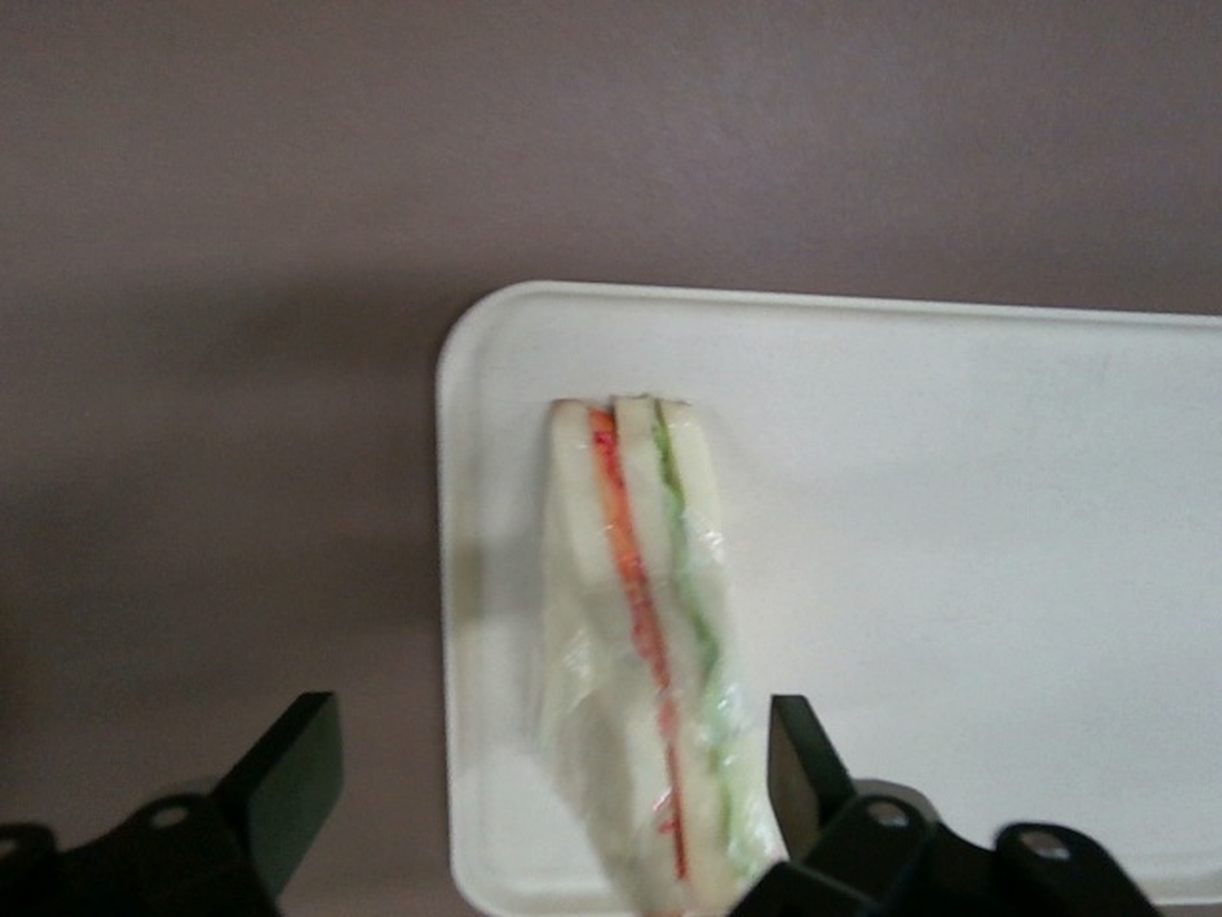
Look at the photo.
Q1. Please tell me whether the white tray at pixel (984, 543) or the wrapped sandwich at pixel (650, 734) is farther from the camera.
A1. the white tray

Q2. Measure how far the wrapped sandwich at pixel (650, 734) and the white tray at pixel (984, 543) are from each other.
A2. 15.1 cm

